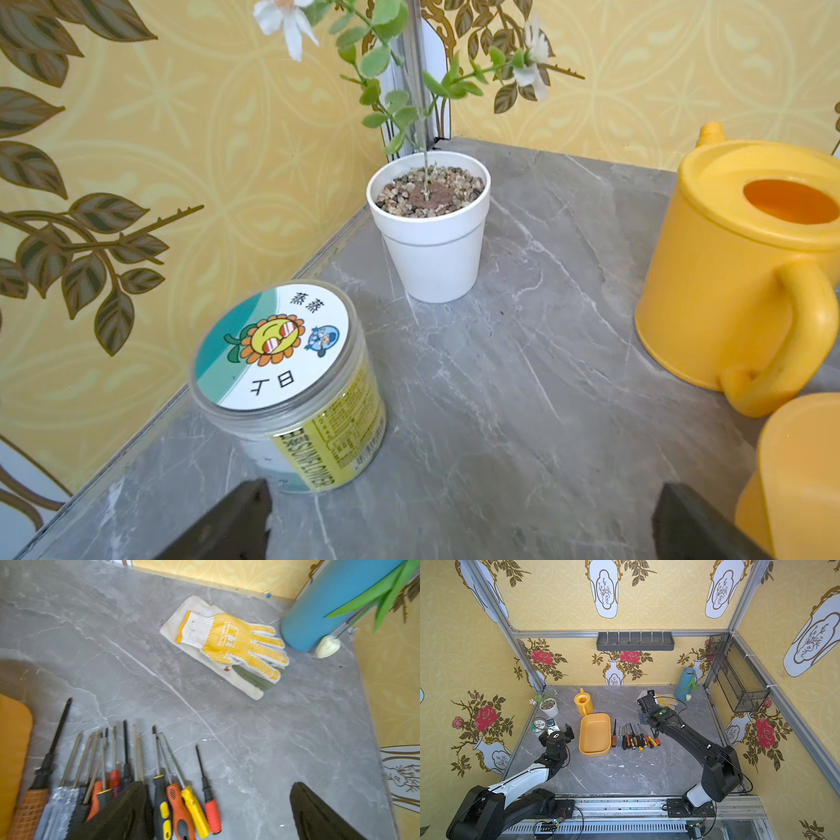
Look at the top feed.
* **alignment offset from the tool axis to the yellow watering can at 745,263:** Right by 141 mm, then up by 4 mm
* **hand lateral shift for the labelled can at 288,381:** Left by 74 mm
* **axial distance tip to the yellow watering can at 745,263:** 117 mm
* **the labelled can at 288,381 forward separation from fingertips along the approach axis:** 78 mm
